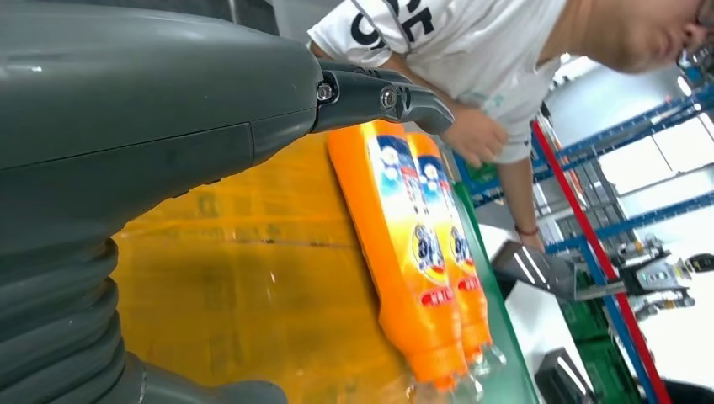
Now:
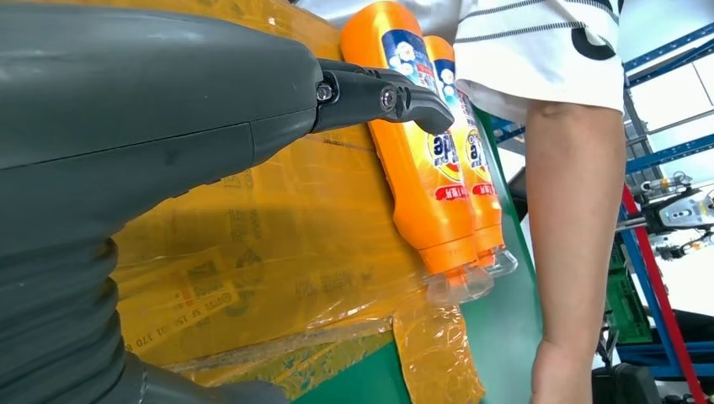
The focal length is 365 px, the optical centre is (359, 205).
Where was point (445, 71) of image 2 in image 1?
[429, 168]
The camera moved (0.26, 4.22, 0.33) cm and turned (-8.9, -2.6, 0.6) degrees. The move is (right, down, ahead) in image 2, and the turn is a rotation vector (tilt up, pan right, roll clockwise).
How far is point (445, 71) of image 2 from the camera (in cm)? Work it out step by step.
Same point in image 1: (429, 168)
Lens distortion: small
With the camera's turn undone = (429, 168) rotated by (8.9, 2.6, -0.6) degrees = (448, 108)
Shift in y = 108 − 71 = 37 px
Pixels from centre = 108 − 205 = -97 px
Depth = (focal length × move down − pixels from centre × move ahead) / shift = (365 × 4.22 − (-97) × 0.33) / 37 = (1540.3 − (-32.01)) / 37 = 1572.31 / 37 = 42.5 cm
